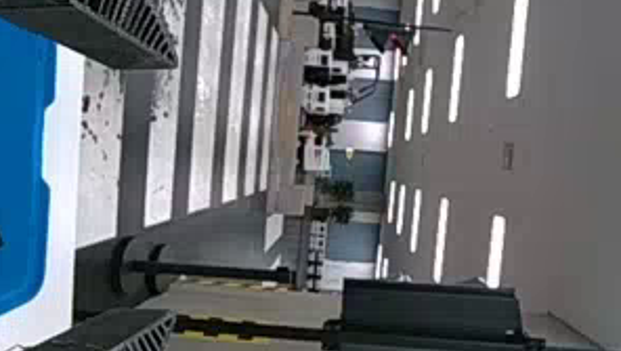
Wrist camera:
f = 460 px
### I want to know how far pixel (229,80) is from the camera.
427.9 cm.

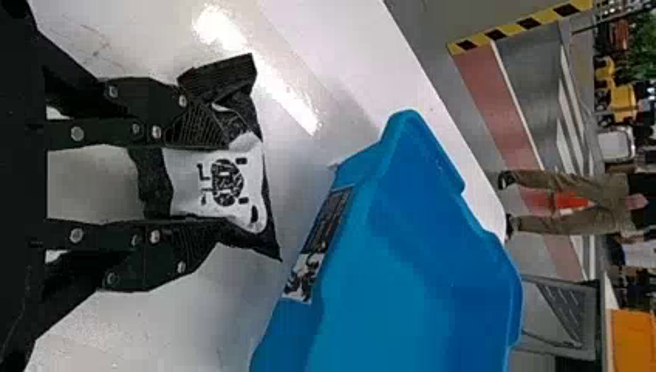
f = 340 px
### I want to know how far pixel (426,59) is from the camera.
203.0 cm.

